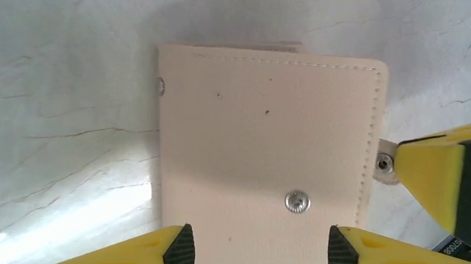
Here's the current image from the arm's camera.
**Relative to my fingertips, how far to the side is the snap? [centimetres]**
right: 1.4cm

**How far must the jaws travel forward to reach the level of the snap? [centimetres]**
around 2.8cm

